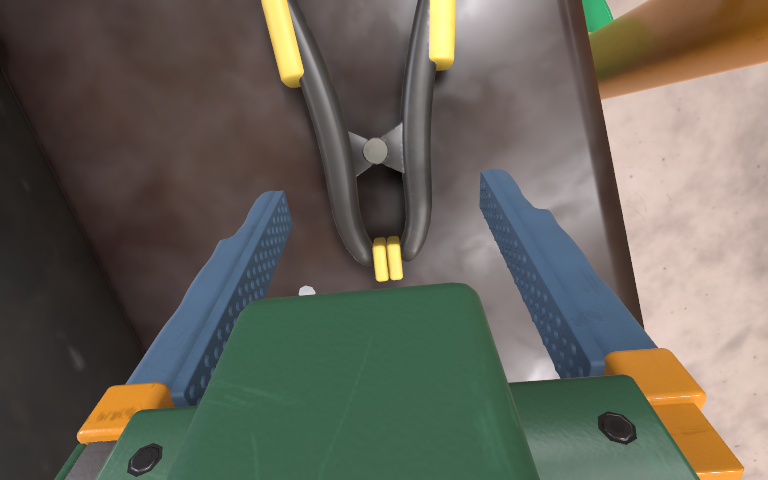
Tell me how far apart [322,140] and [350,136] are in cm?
1.9

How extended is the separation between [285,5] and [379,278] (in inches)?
5.46

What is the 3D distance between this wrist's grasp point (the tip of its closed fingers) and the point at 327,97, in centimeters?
6.3

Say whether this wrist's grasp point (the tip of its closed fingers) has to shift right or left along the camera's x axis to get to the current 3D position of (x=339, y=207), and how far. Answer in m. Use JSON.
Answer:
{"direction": "left", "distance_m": 0.023}

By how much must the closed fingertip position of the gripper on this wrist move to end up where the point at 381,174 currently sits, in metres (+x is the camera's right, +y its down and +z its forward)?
(-0.001, -0.019, 0.055)

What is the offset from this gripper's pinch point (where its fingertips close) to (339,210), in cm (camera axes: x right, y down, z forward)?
(-2.3, 0.2, 3.5)

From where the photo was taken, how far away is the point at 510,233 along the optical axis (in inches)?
4.91

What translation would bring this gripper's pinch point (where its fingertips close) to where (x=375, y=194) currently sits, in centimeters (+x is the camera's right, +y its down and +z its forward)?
(-0.5, -0.8, 5.7)

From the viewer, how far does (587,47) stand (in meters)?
0.210

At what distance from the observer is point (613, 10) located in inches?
40.31

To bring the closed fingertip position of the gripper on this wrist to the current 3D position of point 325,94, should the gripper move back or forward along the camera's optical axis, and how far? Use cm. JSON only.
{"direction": "forward", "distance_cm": 2.4}

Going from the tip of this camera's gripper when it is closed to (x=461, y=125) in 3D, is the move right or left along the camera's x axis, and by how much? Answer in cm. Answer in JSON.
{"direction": "right", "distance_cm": 4.3}

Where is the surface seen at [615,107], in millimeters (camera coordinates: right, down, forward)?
(632, -362, 1078)

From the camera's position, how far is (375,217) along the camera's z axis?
0.748 feet

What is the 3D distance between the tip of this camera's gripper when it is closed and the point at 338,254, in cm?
7.6

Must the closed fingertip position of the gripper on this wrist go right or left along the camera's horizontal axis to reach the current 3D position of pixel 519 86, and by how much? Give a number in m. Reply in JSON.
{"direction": "right", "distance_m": 0.072}

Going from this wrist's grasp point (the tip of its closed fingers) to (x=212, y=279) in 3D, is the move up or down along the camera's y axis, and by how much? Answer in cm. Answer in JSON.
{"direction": "down", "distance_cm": 2.9}

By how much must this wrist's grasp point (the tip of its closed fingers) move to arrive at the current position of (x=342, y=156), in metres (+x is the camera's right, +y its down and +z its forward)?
(-0.020, -0.024, 0.030)

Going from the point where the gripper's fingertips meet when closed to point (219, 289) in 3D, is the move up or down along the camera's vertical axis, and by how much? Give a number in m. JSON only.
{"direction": "down", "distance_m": 0.031}
